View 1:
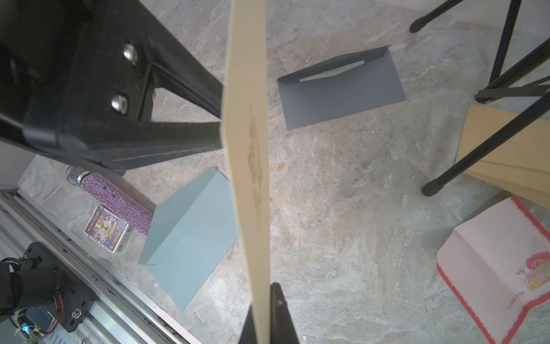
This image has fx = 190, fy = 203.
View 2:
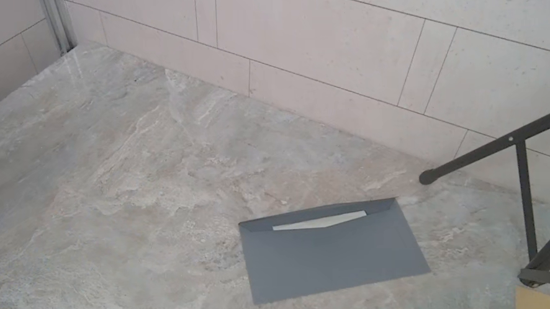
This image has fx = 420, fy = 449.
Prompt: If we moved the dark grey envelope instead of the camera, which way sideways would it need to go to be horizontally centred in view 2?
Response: Left

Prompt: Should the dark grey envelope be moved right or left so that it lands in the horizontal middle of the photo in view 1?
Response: Left

